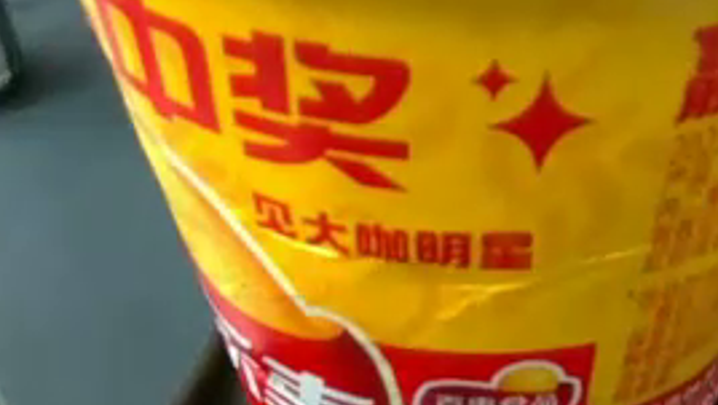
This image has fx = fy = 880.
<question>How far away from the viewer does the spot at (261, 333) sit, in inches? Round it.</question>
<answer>~3 in</answer>
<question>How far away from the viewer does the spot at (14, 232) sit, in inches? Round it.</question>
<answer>~14 in</answer>
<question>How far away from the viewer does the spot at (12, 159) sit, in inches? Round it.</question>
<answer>~15 in</answer>
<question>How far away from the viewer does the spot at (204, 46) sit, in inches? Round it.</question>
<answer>~2 in</answer>
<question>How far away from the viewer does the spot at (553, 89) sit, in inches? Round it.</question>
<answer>~2 in</answer>
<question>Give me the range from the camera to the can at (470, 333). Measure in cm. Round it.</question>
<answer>~6 cm</answer>
